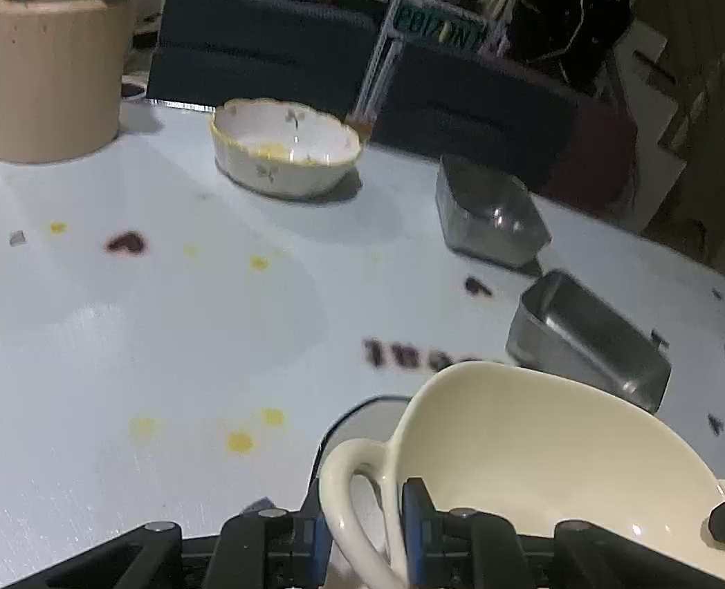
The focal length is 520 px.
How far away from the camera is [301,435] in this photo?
0.28 metres

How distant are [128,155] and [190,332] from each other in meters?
0.24

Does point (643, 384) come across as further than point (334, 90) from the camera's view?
No

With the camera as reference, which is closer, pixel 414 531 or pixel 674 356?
pixel 414 531

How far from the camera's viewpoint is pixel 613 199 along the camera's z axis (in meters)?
2.29

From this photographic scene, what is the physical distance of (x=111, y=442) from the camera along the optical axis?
0.781 feet

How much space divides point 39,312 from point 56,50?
0.775ft

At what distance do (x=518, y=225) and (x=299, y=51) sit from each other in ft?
1.83

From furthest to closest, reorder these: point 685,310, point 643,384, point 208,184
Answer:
point 685,310 > point 208,184 > point 643,384

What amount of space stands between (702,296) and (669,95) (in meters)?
1.83

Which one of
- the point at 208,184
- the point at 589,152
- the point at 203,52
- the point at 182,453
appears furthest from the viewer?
the point at 589,152

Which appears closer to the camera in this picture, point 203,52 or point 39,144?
point 39,144

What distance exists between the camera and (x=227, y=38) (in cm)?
83.3

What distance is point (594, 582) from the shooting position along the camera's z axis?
67mm

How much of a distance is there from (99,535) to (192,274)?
198 millimetres

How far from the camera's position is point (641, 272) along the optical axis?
2.049 feet

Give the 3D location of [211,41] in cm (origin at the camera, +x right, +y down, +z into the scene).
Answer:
(-27.0, -46.8, 83.4)

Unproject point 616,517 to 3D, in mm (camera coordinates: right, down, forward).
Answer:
(117, 98, 200)

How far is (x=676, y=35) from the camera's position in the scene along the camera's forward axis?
1772mm

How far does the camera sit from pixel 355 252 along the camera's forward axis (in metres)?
0.43

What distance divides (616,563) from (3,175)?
50.7cm

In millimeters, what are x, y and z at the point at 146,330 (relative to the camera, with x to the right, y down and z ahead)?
(-134, 19, 302)

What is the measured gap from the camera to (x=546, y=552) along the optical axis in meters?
0.09
